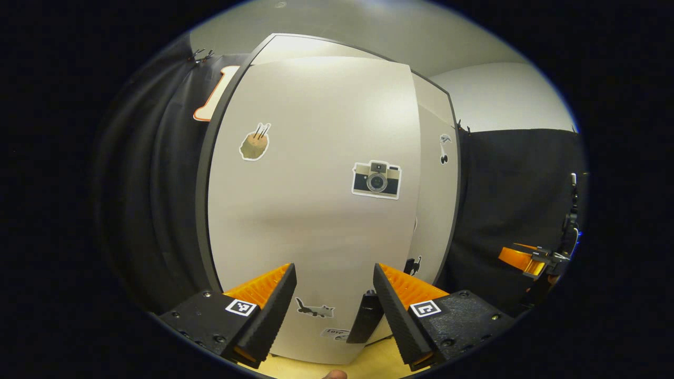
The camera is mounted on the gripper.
Estimate the camera's range to the spot at 258,215. Give it in cm. Answer in a sentence.
The spot at 258,215 is at a depth of 18.9 cm.

How far does the camera sit from the spot at 297,178? Give it in cm. Answer in a sentence.
The distance between the lens and the spot at 297,178 is 19.7 cm.

How much distance separates the camera from the spot at 453,129? Give it in cm. Answer in a sentence.
The depth at the spot at 453,129 is 35.6 cm.

